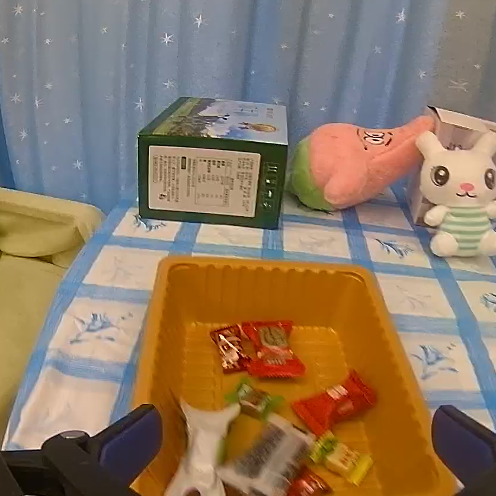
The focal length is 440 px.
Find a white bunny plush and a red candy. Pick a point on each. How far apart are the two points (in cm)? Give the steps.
White bunny plush: at (458, 180), depth ~ 58.1 cm
Red candy: at (340, 402), depth ~ 36.2 cm
Gap in the image plane ~ 32.0 cm
Depth gap = 58.1 - 36.2 = 21.9 cm
Straight-line distance = sqrt(gap in the image plane**2 + depth gap**2) = sqrt(32.0**2 + 21.9**2) = 38.8 cm
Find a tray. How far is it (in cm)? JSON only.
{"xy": [337, 311], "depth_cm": 46.7}
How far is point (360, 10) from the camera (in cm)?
73.9
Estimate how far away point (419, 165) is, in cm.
66.4
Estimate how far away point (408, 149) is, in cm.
64.2
